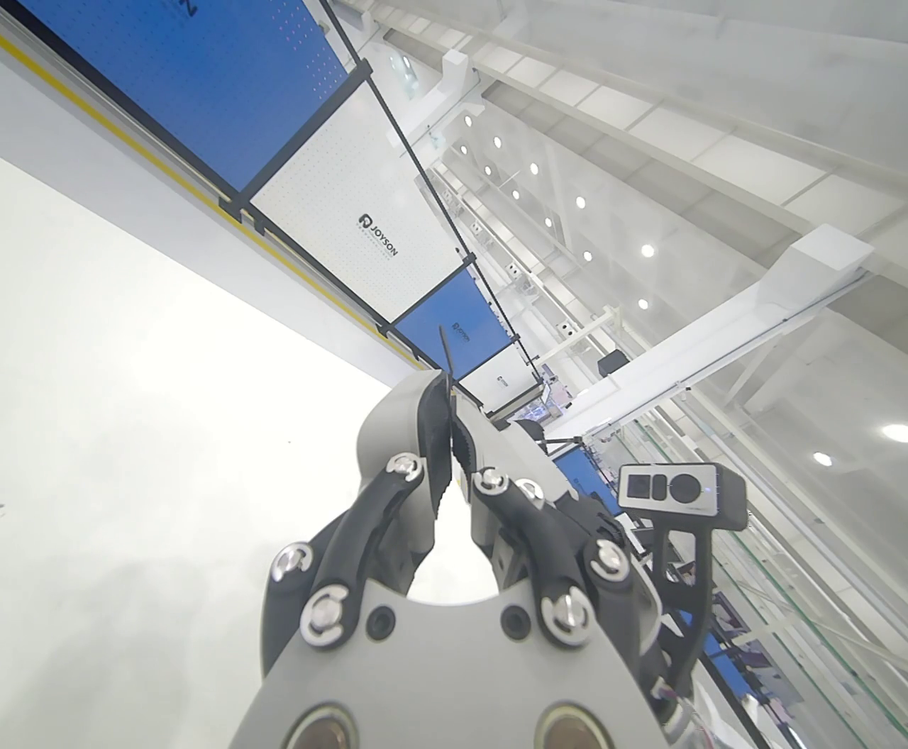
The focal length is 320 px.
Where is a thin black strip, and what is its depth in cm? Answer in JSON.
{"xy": [364, 69], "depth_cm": 150.0}
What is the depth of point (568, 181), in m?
4.580
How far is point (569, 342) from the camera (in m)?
4.983
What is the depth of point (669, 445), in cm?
458.8
